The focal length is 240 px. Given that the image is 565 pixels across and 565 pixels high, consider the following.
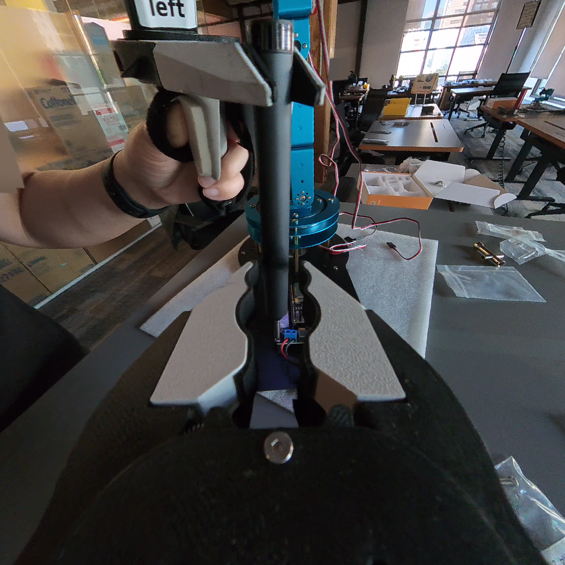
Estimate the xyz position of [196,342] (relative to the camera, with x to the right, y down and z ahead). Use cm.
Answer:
(-2.9, 2.0, 8.0)

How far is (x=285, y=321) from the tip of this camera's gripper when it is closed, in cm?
8.3

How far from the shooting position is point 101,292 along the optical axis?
1.96m

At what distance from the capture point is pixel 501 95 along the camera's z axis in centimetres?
446.5

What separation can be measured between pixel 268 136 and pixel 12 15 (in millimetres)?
2773

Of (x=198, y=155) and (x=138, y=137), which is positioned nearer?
(x=198, y=155)

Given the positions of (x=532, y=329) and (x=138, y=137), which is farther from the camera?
(x=532, y=329)

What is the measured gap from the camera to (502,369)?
0.21m

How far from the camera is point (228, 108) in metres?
0.15

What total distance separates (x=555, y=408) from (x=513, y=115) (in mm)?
4147

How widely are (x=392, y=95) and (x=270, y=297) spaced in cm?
543.9

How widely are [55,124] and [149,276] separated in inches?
51.19

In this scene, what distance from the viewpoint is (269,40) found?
0.08m

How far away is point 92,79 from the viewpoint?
77.08 inches

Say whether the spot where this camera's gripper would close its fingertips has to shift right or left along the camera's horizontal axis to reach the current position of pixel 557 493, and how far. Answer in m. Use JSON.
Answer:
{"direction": "right", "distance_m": 0.172}

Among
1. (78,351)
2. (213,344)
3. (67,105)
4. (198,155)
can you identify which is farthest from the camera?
(67,105)

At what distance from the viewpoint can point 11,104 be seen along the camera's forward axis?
5.163 ft

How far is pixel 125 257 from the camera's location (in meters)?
2.35

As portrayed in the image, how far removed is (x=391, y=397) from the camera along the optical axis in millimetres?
64

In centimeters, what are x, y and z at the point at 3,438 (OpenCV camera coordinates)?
(-22.5, 12.5, 19.1)

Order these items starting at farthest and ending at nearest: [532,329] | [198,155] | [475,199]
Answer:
[475,199] > [532,329] > [198,155]

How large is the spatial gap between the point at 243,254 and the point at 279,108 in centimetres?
25.9

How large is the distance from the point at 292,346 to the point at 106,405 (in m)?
0.17

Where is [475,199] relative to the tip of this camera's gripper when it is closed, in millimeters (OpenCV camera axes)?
(872, -360, 918)

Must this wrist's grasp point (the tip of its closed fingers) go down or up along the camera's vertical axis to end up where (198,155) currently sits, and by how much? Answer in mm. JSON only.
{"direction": "up", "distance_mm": 57}

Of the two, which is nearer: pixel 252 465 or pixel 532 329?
pixel 252 465

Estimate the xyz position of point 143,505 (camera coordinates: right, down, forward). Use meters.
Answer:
(-0.025, 0.040, 0.042)
